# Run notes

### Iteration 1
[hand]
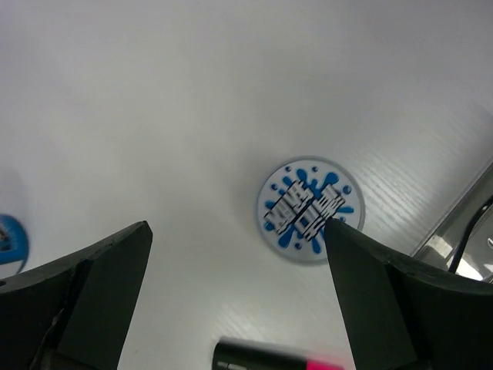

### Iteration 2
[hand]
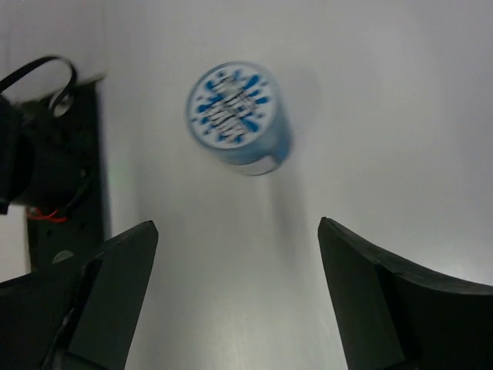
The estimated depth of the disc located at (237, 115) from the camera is 19.8 cm.
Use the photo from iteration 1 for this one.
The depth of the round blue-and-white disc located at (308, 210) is 18.0 cm.
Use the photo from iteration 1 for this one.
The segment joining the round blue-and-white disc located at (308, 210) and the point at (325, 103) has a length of 10.9 cm.
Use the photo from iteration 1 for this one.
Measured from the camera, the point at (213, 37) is 26.3 cm away.
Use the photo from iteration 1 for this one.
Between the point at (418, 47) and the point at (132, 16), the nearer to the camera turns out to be the point at (418, 47).
